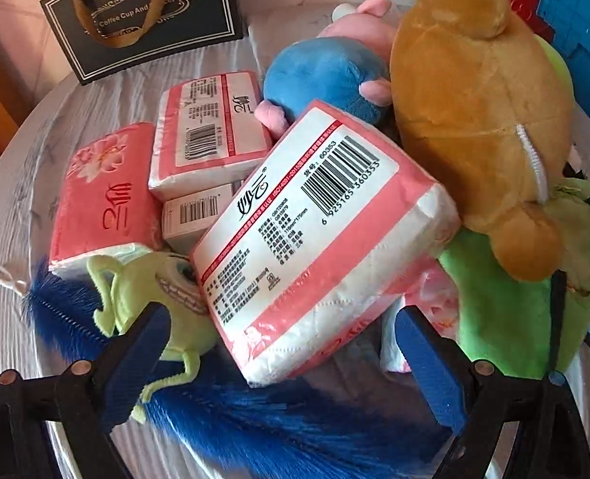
1. Range to the point at (301, 197)?
1: 12.0 centimetres
2: 4.2 centimetres
3: 7.1 centimetres
1
2. Is the point at (447, 109) farther from the camera than the point at (201, 91), or is it the other way around?
1: the point at (201, 91)
2: the point at (447, 109)
1
3. The point at (519, 200) and the point at (139, 77): which one is nearer to the camera?
1: the point at (139, 77)
2: the point at (519, 200)
2
4. How far away does the point at (221, 438) sit from the point where this was shot?
1: 46.6 centimetres
2: 24.8 centimetres
3: 13.2 centimetres
3
5. the depth at the point at (470, 121)?
1: 5.6 centimetres
2: 14.4 centimetres
3: 8.9 centimetres
4: 3.4 centimetres
3
